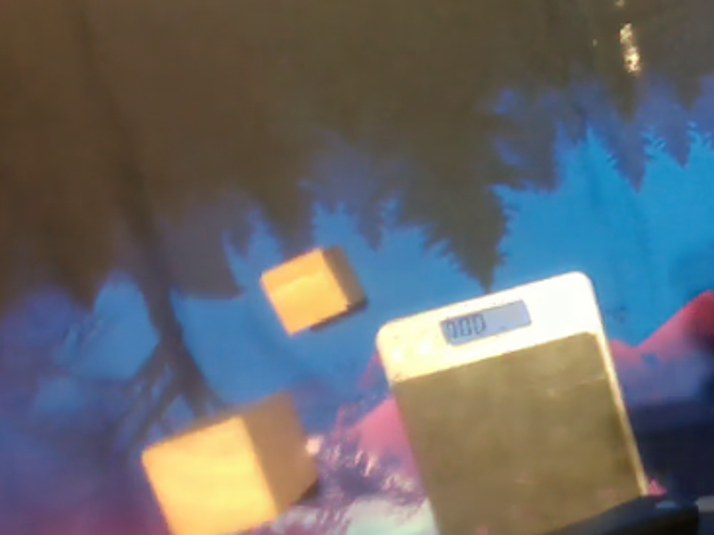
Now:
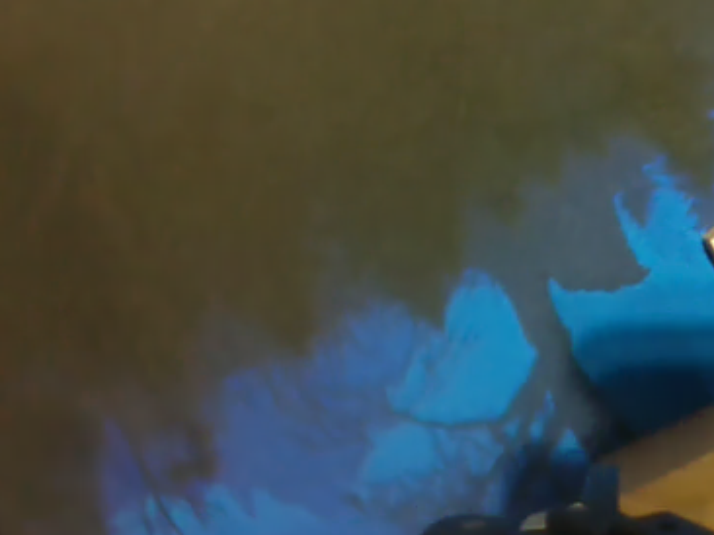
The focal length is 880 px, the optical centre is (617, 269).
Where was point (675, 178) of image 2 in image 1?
[270, 225]
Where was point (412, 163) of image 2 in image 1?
[80, 189]
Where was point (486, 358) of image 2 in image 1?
[123, 336]
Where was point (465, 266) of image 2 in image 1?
[112, 268]
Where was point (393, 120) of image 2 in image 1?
[68, 157]
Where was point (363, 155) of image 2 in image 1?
[46, 179]
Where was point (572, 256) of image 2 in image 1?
[190, 271]
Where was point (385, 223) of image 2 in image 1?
[57, 230]
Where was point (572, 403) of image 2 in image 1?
[182, 376]
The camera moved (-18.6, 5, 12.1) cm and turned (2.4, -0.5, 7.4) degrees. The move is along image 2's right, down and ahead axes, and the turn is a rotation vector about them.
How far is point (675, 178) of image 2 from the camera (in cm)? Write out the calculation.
Same point in image 1: (270, 225)
Lens distortion: small
With the camera's turn undone = (270, 225) rotated by (-2.4, 0.5, -7.4) degrees = (278, 306)
Disparity in x = 278 - 675 = -397 px
Pixels from centre = 278 - 617 = -339 px
Depth = (focal length * move right - pixels from centre * move ahead) / disparity = (880 * (-18.6) - (-339) * 12.1) / (-397) = (-16368 - (-4101.9)) / (-397) = -12266.1 / (-397) = 30.9 cm
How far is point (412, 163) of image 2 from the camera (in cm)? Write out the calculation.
Same point in image 1: (80, 189)
Lens distortion: small
With the camera's turn undone = (80, 189) rotated by (-2.4, 0.5, -7.4) degrees = (88, 295)
Disparity in x = 88 - 412 = -324 px
Pixels from centre = 88 - 617 = -529 px
Depth = (focal length * move right - pixels from centre * move ahead) / disparity = (880 * (-18.6) - (-529) * 12.1) / (-324) = (-16368 - (-6400.9)) / (-324) = -9967.1 / (-324) = 30.8 cm
